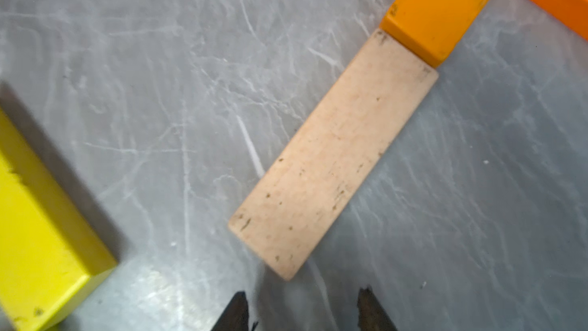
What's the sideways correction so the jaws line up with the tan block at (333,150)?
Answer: About 1.0 cm to the right, I think.
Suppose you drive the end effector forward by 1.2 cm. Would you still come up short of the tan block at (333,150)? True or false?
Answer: true
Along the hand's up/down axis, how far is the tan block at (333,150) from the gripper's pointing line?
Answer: 4.4 cm up.
